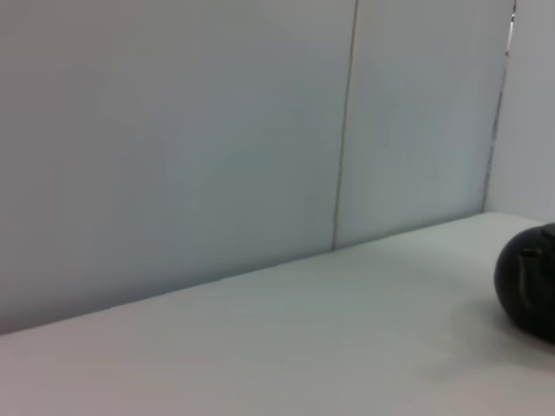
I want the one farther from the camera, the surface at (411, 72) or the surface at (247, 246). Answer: The surface at (411, 72).
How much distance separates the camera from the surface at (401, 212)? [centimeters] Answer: Approximately 75.0 centimetres.
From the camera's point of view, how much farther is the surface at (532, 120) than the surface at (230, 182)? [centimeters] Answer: Approximately 33.0 centimetres.
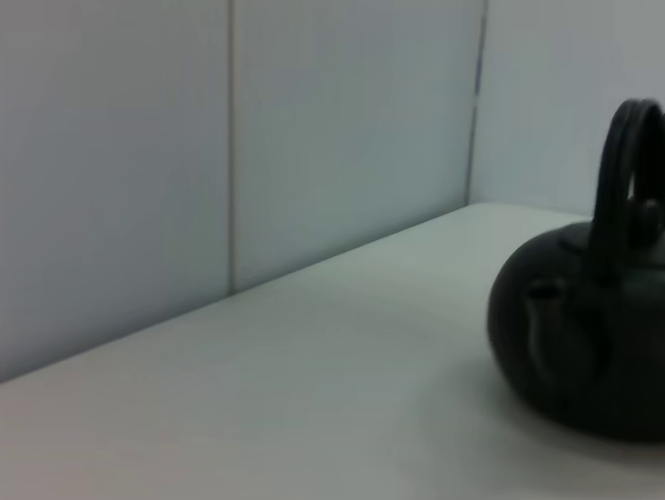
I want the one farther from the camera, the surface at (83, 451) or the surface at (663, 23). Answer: The surface at (663, 23).
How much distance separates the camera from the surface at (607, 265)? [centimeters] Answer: Approximately 34.0 centimetres.
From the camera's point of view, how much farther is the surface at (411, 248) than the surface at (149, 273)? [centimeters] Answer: Approximately 20.2 centimetres.
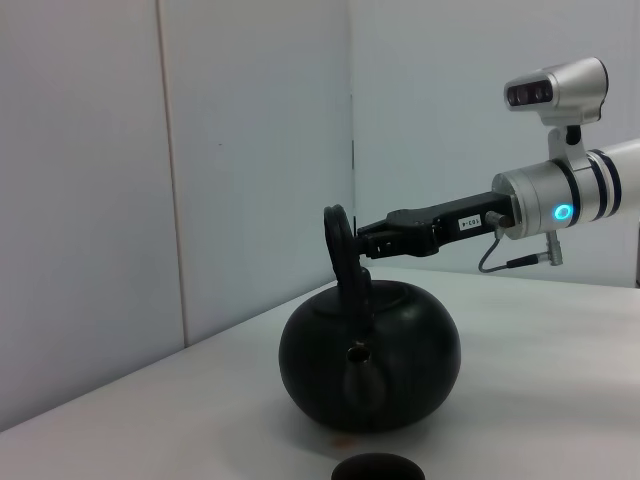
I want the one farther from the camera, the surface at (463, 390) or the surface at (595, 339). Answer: The surface at (595, 339).
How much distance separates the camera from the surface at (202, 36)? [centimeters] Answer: Approximately 64.1 centimetres.
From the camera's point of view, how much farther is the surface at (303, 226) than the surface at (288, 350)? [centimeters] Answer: Approximately 39.5 centimetres.
